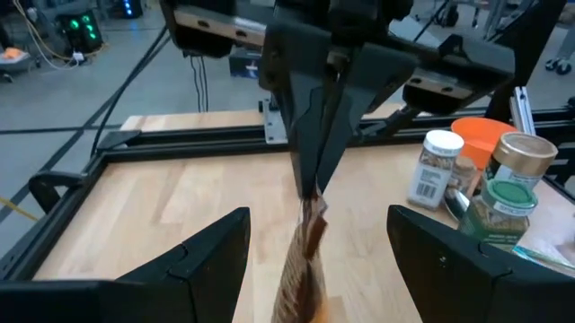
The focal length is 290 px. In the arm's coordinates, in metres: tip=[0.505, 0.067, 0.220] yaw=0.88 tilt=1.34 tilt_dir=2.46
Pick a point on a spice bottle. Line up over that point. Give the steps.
Spice bottle: at (444, 142)
Spot straight below the gripper: (316, 226)
Offset right in the picture ≈ 0.181 m
Offset up in the picture ≈ 0.241 m
Picture right, in the arm's axes = (cos(yaw), sin(yaw)) = (cos(0.88), sin(0.88)) = (0.637, 0.771)
Picture up, in the arm's axes = (-sin(yaw), cos(yaw)) = (-0.771, 0.637)
Move = offset right × picture right + offset up × picture up = 0.181 × (0.637, 0.771) + 0.241 × (-0.771, 0.637) = (-0.071, 0.293) m
Target = tip + move = (0.505, 0.067) + (-0.071, 0.293) = (0.434, 0.360) m
Distance to move = √((-0.071)² + 0.293²) = 0.301 m
Lined up already (within 0.02 m)? 0.301 ≥ 0.02, so no
